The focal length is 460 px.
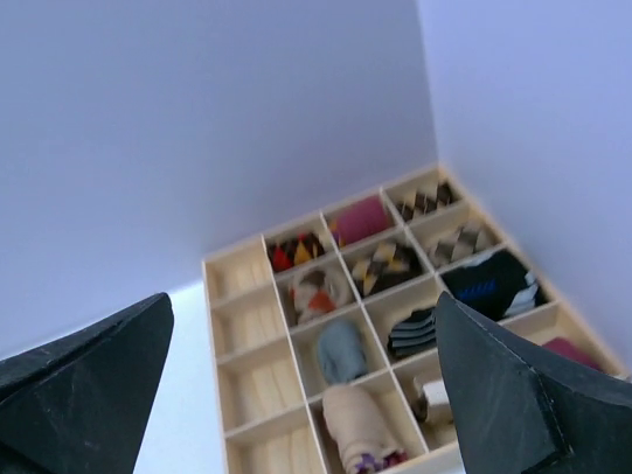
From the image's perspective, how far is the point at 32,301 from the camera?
77.2 centimetres

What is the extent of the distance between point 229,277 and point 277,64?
1.163 ft

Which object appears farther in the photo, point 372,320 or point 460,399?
point 372,320

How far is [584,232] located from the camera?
453 millimetres

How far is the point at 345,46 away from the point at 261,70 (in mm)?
120

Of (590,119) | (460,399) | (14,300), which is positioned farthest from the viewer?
(14,300)

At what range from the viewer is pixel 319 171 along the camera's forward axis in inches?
29.68

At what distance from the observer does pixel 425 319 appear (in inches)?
23.20

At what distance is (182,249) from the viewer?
783 millimetres

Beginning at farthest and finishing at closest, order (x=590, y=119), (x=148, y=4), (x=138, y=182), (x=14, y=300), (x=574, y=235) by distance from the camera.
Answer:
1. (x=14, y=300)
2. (x=138, y=182)
3. (x=148, y=4)
4. (x=574, y=235)
5. (x=590, y=119)

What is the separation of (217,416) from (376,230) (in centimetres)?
35.9

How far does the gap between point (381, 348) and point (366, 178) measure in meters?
0.324

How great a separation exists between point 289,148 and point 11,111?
37.0cm

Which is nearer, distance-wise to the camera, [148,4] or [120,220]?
[148,4]

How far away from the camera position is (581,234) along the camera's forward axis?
461 mm

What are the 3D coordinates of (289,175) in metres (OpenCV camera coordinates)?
(-0.043, -0.098, 0.745)

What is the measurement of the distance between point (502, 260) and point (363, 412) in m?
0.260

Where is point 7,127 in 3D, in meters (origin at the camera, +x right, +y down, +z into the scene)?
(-0.398, -0.141, 0.592)

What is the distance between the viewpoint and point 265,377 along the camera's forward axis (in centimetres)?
63.8

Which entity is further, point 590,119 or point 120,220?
point 120,220

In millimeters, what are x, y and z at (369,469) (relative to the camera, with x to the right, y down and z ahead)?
(57, 248, 478)

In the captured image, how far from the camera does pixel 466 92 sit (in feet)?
1.934

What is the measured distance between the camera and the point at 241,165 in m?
0.710
